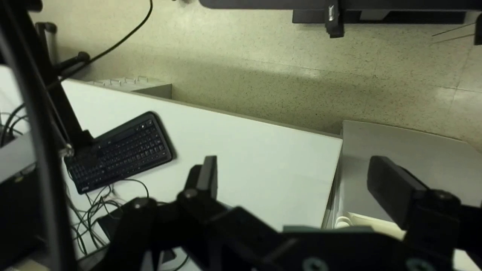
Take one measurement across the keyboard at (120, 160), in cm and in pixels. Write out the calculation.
Real size ~ 16.4 cm
Endpoints: (107, 131), (128, 177)
Apparent size = sqrt((128 - 107)**2 + (177 - 131)**2) = 51 px
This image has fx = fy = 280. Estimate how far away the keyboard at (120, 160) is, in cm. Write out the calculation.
Depth = focal length * real size / apparent size = 280 * 16.4 / 51 = 90.0 cm
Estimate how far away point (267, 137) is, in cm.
71.4
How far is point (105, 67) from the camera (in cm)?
190.8
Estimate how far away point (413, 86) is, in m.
1.226
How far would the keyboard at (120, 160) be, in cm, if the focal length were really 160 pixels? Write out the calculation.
Depth = focal length * real size / apparent size = 160 * 16.4 / 51 = 51.5 cm
